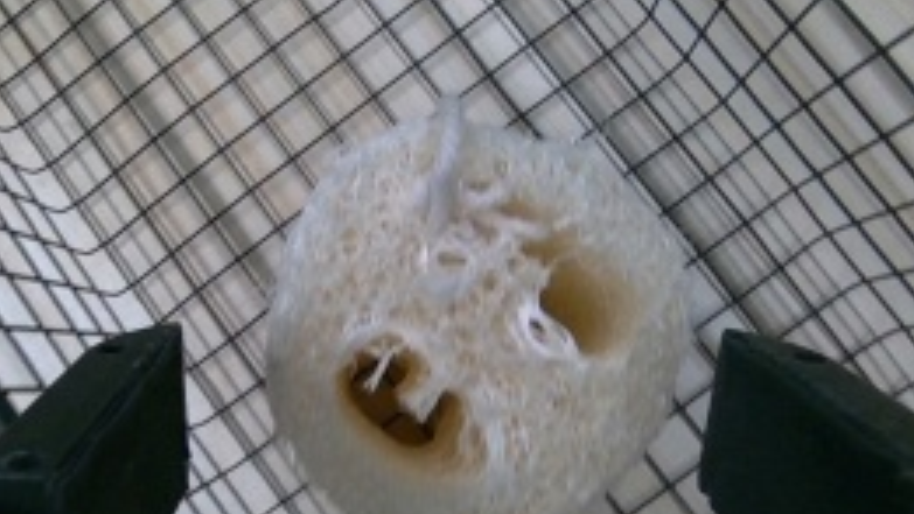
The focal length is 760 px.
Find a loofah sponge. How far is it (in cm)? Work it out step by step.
Pixel: (478, 316)
Endpoints: (279, 285), (667, 394)
Apparent span = √((667 − 279)² + (394 − 285)²) = 403 px
Physical span ≈ 5.7 cm
Depth = focal length × physical span ÷ apparent span = 760 × 5.7 ÷ 403 = 10.7 cm
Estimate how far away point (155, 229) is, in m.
0.194
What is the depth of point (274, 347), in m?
0.107
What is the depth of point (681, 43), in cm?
18.4
